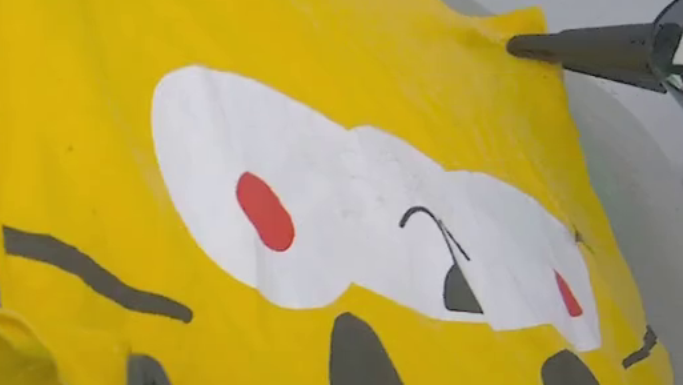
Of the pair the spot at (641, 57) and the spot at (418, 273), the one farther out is the spot at (641, 57).
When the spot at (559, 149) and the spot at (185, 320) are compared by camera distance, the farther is the spot at (559, 149).
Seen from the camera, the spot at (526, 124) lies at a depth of 387mm.
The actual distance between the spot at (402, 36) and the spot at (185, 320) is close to 221mm.
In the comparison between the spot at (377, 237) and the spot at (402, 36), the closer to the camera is the spot at (377, 237).
